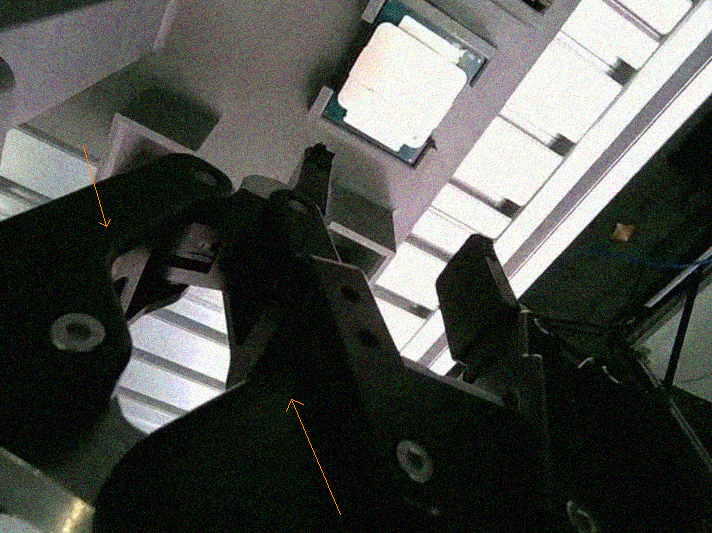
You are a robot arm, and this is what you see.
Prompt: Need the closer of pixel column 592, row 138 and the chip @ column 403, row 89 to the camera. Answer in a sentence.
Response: The chip @ column 403, row 89 is closer.

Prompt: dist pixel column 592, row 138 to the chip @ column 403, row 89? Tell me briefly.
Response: Best guess: 0.099 m.

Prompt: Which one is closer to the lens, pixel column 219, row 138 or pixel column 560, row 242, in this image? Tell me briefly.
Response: Pixel column 219, row 138, I think.

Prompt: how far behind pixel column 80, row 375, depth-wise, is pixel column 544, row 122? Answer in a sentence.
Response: Pixel column 544, row 122 sits 0.172 m further back.

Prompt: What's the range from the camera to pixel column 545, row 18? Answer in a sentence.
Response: I'd say 0.180 m.

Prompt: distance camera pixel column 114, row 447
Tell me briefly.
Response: 0.063 m, roughly.

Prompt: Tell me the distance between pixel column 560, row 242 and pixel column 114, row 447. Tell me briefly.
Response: 0.250 m or so.

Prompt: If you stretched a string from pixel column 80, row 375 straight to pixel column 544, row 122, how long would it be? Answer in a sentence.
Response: It's about 0.226 m.

